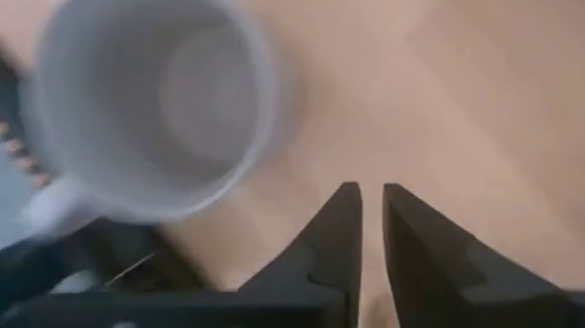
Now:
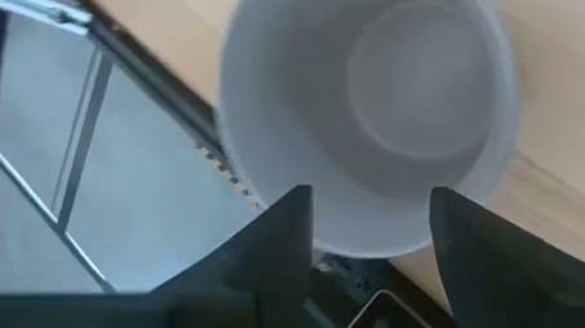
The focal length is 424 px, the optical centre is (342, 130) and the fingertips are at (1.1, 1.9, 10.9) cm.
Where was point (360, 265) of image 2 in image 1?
[133, 231]
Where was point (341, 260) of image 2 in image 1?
[112, 224]
